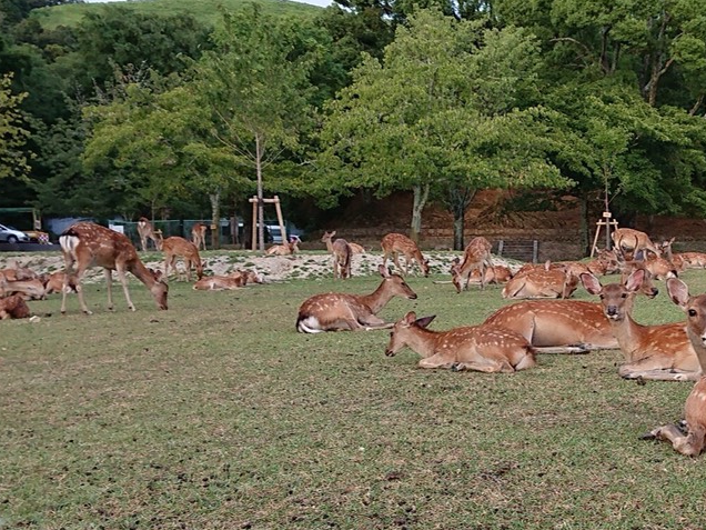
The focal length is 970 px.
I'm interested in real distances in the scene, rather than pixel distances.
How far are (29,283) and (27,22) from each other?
207 ft

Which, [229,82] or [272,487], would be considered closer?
[272,487]

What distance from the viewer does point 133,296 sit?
16404mm

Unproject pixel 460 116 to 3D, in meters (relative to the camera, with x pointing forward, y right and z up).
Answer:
(25.07, 2.80, 3.77)

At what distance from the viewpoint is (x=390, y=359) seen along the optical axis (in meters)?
7.86

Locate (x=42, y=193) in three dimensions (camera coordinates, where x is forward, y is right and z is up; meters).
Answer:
(44.39, -12.36, 2.80)

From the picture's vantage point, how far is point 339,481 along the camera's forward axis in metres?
4.13

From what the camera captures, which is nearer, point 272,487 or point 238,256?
point 272,487

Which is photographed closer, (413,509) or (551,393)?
(413,509)

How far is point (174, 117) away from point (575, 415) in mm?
28423

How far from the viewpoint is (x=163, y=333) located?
10.3 m

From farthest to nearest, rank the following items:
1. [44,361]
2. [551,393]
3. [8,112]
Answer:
[8,112] > [44,361] > [551,393]

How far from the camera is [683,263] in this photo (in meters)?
18.4

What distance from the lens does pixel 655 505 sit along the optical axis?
136 inches

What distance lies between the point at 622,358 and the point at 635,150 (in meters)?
26.7

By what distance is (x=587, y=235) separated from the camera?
34.1 metres

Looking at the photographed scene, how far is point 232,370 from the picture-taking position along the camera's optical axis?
7.58m

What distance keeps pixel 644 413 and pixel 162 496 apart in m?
2.53

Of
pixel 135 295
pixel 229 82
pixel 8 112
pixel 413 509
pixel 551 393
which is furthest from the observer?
pixel 8 112

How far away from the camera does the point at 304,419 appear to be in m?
5.53

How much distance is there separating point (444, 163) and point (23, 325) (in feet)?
48.6

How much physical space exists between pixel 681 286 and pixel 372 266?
17388 millimetres

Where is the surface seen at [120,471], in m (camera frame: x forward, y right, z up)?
(4.54, -0.99, -0.92)
